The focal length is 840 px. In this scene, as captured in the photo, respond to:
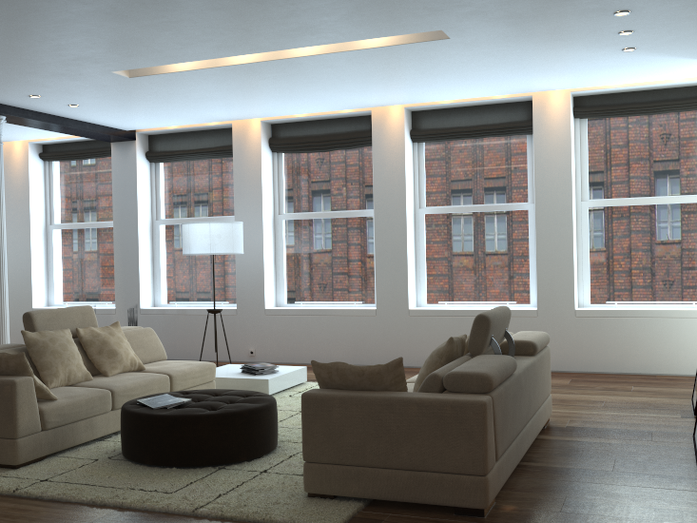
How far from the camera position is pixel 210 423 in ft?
17.1

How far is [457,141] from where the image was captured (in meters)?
9.90

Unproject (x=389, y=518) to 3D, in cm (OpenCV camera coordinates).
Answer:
(20, 129, 423)

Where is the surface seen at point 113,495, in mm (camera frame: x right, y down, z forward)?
(-1304, 1301, 4636)

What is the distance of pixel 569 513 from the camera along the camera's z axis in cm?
427

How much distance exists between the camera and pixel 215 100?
892 centimetres

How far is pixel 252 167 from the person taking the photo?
10423 millimetres

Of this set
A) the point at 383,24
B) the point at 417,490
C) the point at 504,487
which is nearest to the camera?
the point at 417,490

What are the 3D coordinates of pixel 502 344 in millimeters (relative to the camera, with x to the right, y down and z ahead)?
(1079, 584, 5961)

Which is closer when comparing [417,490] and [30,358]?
[417,490]

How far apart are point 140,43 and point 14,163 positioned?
611 cm

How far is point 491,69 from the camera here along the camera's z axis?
309 inches

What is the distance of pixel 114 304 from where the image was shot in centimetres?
1156

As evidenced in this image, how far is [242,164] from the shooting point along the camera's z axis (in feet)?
34.4

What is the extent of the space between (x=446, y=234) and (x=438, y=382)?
18.3 feet

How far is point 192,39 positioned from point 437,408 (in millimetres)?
3630

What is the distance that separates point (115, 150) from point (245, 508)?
7746mm

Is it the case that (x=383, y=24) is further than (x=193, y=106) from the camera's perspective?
No

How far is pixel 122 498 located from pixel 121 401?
5.76 ft

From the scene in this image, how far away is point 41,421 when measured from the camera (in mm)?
5460

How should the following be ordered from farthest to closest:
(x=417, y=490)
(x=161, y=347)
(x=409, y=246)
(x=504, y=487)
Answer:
(x=409, y=246) > (x=161, y=347) > (x=504, y=487) > (x=417, y=490)

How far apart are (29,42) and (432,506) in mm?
4521

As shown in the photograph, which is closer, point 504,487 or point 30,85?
point 504,487
